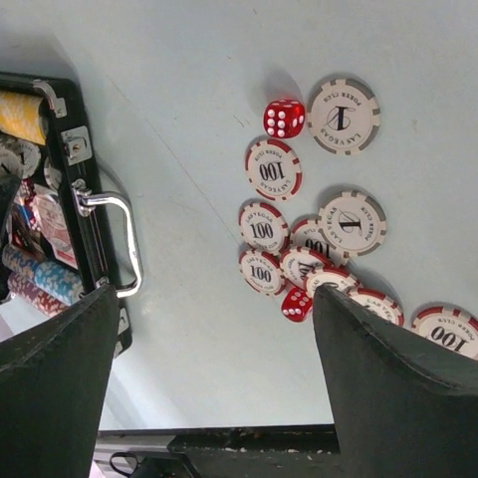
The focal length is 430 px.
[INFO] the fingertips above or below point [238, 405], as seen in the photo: above
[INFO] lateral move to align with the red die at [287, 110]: 39mm to the right
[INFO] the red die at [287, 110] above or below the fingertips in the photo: above
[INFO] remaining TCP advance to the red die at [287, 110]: 117mm
